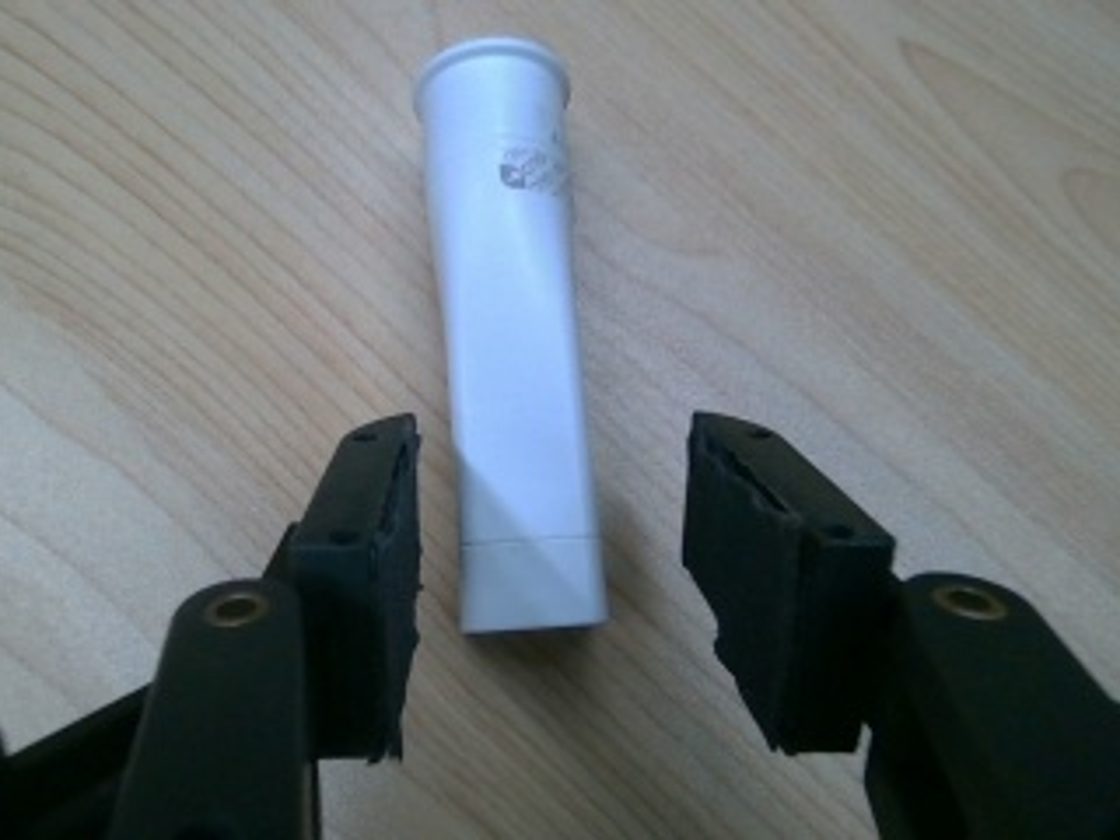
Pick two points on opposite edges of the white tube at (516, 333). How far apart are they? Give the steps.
Physical size ≈ 1.9 cm
Endpoints: (444, 338), (577, 329)
Size in the image = √((577 - 444)² + (338 - 329)²) = 133 px
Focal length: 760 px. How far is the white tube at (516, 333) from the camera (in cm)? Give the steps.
Depth = focal length · physical size / size in the image = 760 · 1.9 / 133 = 10.9 cm
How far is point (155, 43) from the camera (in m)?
0.147
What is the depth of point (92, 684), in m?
0.116
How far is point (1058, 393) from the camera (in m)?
0.129
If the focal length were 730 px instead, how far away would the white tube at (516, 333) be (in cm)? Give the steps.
Depth = focal length · physical size / size in the image = 730 · 1.9 / 133 = 10.4 cm
